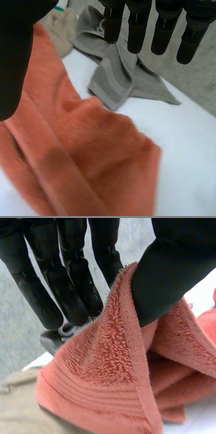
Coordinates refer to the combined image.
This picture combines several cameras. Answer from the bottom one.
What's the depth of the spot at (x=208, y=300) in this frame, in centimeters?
~39.7 centimeters.
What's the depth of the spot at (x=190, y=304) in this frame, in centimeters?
~42.2 centimeters.
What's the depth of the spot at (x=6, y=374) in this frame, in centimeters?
~56.7 centimeters.
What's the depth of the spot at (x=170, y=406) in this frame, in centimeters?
~21.6 centimeters.
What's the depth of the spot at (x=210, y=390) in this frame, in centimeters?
~21.5 centimeters.
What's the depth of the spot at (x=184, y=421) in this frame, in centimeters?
~20.8 centimeters.
